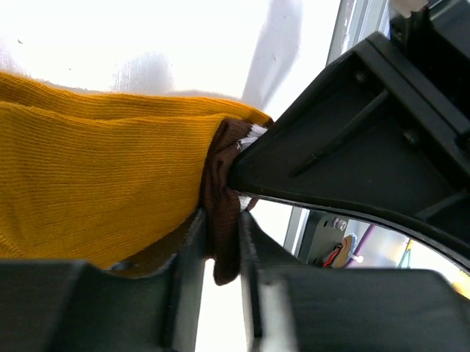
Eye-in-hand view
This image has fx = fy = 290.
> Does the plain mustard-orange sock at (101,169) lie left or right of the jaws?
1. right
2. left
2. left
